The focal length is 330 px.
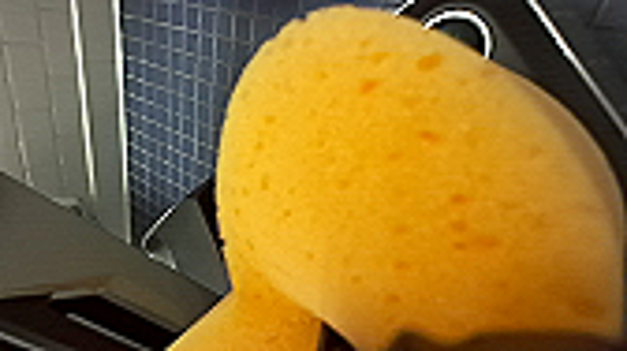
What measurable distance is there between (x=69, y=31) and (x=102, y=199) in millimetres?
490

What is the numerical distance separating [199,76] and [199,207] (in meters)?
0.418

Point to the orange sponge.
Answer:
[401, 188]

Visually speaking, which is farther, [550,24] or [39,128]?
[39,128]

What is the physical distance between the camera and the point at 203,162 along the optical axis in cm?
82.9

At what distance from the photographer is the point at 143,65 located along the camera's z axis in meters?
0.849

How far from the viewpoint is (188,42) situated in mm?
742

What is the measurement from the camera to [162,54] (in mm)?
799

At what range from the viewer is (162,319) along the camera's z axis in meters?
0.245

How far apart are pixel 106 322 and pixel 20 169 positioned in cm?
79.5

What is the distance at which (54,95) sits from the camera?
81.9 centimetres

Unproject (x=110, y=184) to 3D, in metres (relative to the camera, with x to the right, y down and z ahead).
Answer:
(-0.613, 0.020, 1.024)

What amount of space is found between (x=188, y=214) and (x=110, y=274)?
239 mm

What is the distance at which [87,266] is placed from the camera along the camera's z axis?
22.6 cm

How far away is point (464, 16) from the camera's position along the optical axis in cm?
22.8

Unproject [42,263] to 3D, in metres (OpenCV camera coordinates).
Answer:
(-0.171, 0.056, 0.212)

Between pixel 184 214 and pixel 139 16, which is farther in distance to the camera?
pixel 139 16

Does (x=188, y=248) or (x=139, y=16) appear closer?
(x=188, y=248)
